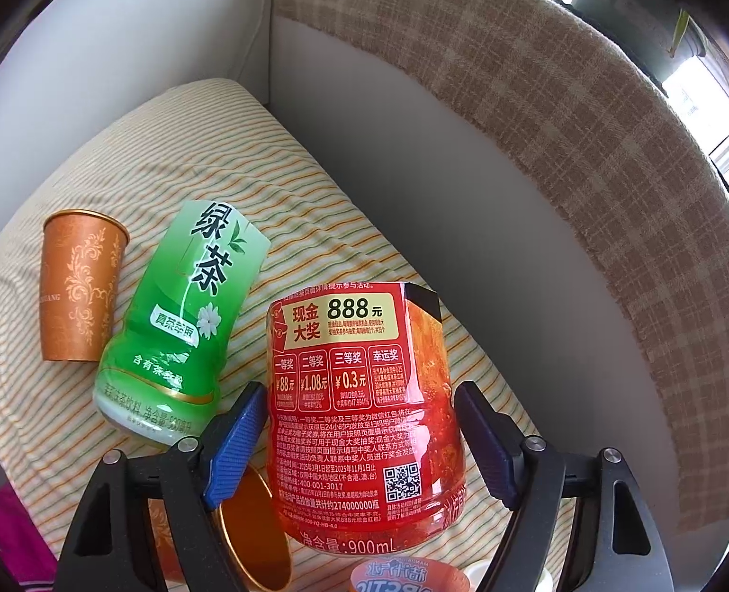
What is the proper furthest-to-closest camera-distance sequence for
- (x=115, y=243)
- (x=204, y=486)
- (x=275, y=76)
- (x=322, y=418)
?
1. (x=275, y=76)
2. (x=115, y=243)
3. (x=322, y=418)
4. (x=204, y=486)

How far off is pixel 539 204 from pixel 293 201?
0.600 ft

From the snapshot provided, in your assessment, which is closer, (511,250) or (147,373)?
(147,373)

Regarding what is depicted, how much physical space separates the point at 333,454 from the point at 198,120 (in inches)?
12.00

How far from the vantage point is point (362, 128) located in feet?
0.931

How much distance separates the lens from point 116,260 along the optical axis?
0.130 metres

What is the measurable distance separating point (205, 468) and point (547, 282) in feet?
0.844

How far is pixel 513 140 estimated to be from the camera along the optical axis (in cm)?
17.2

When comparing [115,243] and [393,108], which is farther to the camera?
[393,108]

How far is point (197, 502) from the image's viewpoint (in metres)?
0.047

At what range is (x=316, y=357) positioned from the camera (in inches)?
3.46

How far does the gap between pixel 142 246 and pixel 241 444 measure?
0.545 ft

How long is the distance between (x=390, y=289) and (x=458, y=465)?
0.220ft

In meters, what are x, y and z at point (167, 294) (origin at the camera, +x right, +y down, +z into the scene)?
(-0.083, -0.001, 0.102)

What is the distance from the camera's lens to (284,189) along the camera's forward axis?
7.94 inches

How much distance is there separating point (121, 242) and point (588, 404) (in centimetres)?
42.2

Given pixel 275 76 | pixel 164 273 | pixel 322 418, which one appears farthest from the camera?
pixel 275 76

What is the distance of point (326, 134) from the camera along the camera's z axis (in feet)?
1.093

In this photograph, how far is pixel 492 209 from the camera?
0.223 m

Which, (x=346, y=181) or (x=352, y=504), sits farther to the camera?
(x=346, y=181)

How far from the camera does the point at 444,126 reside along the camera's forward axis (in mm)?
211

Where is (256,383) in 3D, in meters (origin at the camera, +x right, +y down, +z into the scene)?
(-0.043, 0.034, 0.105)

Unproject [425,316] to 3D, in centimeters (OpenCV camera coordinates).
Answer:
(2.1, 0.7, 10.0)
